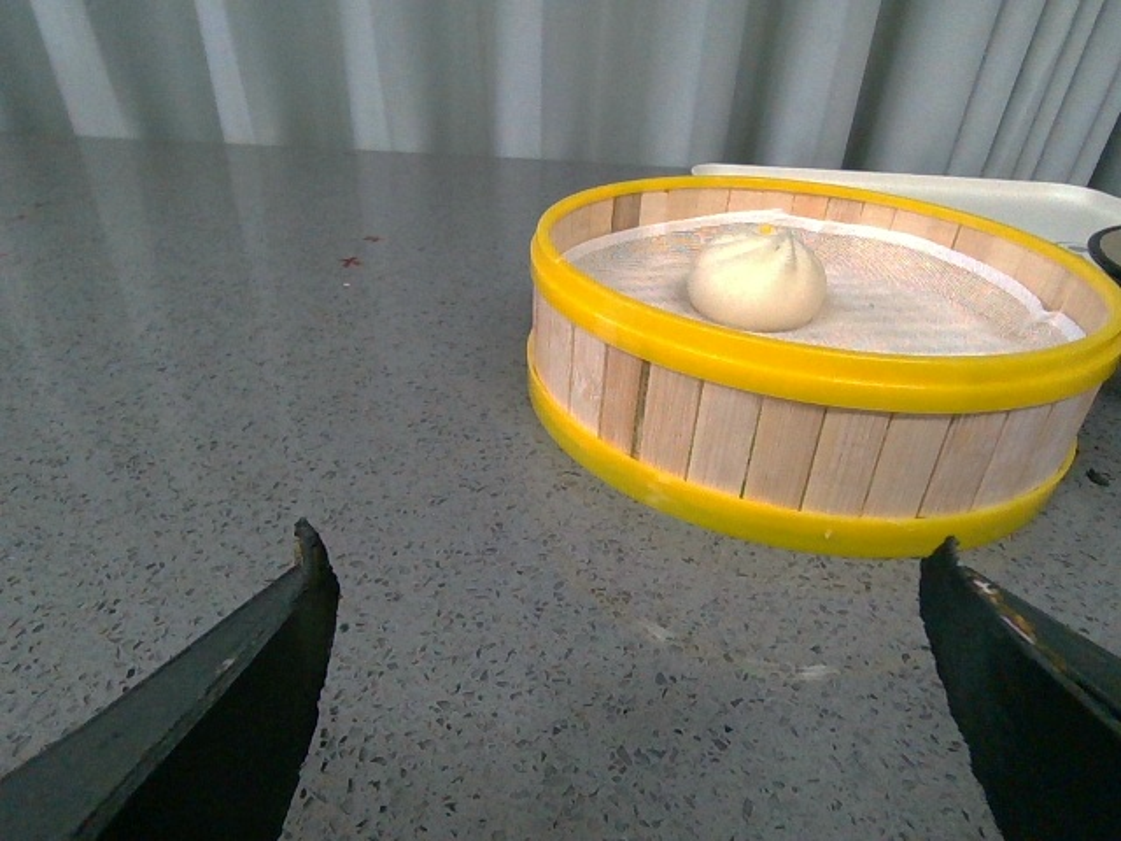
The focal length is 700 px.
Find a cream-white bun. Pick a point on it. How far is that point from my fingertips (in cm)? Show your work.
Where the fingertips would meet: pixel (620, 577), depth ≈ 10.2 cm
Cream-white bun: pixel (757, 281), depth ≈ 27.8 cm
Ahead = object depth - fingertip depth = 27.8 - 10.2 = 17.6 cm
Right of the fingertips ≈ 7.0 cm
Down from the fingertips ≈ -8.1 cm
Straight-line distance = sqrt(ahead^2 + right^2 + down^2) = sqrt(17.6^2 + 7.0^2 + (-8.1)^2) = 20.6 cm
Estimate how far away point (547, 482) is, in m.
0.243
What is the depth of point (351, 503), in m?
0.228
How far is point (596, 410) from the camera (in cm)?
23.5
